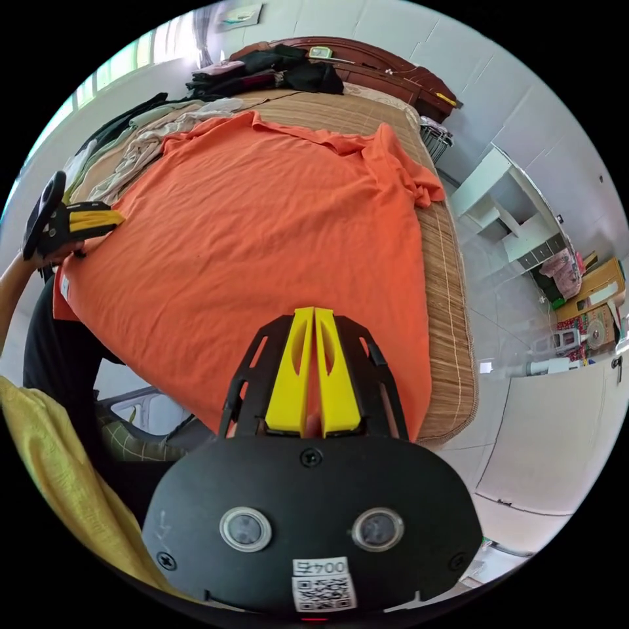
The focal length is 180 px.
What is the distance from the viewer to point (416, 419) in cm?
16.1

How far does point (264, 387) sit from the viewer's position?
71 millimetres

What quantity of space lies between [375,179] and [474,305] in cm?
136.0

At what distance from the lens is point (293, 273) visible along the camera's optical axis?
219 millimetres

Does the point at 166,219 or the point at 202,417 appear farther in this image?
the point at 166,219

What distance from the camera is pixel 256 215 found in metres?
0.254

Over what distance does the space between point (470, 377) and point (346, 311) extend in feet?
0.751

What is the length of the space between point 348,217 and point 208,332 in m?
0.266

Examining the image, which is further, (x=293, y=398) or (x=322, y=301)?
(x=322, y=301)

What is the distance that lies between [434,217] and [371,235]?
8.91 inches

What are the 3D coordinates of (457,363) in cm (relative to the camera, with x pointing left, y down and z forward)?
(-21.3, 6.6, 22.3)

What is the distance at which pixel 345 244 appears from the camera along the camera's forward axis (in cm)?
25.5

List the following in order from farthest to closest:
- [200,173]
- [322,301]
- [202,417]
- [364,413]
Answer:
[200,173] > [322,301] > [202,417] > [364,413]

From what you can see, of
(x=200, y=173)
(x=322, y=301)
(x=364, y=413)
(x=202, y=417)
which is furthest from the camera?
(x=200, y=173)

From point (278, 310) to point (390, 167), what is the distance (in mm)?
439

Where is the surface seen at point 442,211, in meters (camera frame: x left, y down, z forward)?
(-0.320, -0.274, 0.353)

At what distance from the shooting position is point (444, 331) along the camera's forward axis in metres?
0.244

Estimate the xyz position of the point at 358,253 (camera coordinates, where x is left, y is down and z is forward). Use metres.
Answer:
(-0.061, -0.098, 0.253)

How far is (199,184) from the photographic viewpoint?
0.884ft

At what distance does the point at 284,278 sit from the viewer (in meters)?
0.213

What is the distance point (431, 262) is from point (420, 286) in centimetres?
11.1

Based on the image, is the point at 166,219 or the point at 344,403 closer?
the point at 344,403

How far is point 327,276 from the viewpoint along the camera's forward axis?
228mm
